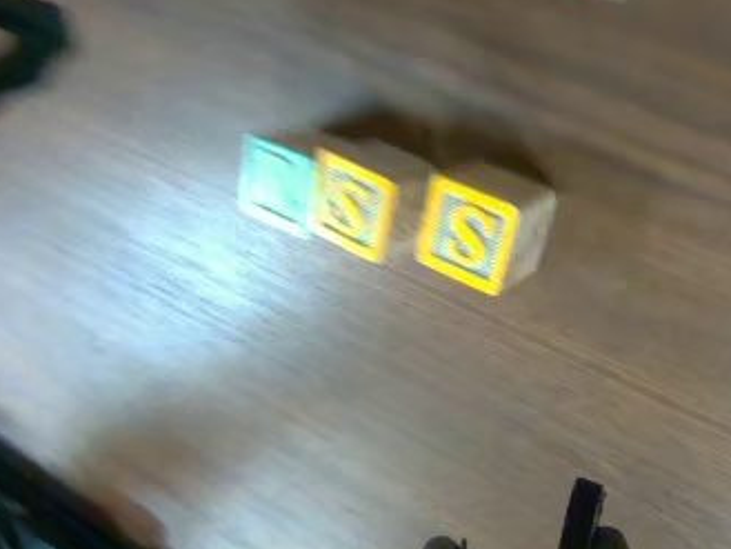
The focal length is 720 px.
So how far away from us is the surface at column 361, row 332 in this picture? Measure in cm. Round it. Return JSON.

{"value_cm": 31}

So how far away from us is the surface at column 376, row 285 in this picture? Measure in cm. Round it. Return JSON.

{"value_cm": 29}

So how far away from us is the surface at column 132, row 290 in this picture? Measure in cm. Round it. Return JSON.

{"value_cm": 39}

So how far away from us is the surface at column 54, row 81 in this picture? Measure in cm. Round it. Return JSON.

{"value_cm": 38}

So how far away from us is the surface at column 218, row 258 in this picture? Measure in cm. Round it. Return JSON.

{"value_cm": 34}

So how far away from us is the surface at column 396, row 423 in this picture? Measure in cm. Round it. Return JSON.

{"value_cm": 31}

